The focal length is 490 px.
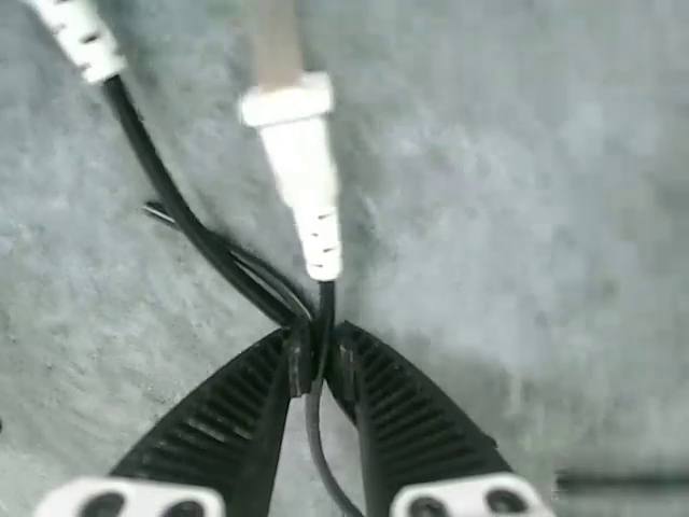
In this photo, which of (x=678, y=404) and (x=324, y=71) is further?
(x=678, y=404)

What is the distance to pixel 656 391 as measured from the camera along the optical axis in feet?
0.422

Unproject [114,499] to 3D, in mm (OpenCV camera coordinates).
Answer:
(-33, 36, 72)

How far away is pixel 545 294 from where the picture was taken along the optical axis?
0.121m

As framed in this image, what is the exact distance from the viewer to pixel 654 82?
9.6 centimetres

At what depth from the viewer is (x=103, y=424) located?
0.182 meters

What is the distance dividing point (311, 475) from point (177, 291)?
0.260ft

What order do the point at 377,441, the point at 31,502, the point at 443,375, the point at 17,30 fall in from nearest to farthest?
the point at 377,441, the point at 17,30, the point at 443,375, the point at 31,502

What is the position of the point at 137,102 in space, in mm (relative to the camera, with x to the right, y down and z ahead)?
(-49, -36, 118)

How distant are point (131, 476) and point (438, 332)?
0.270ft

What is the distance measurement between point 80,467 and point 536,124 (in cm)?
21.0

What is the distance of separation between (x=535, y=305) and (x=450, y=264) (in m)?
0.024

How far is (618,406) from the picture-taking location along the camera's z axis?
133mm

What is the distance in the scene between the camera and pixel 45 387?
0.178 metres

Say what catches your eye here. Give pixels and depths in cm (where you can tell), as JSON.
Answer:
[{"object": "white plug", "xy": [303, 162], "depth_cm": 11.0}, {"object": "thin black cord", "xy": [321, 307]}]

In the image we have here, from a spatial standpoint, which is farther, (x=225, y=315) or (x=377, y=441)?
(x=225, y=315)

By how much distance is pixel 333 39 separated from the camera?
10.3 cm

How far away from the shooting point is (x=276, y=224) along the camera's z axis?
0.128 m
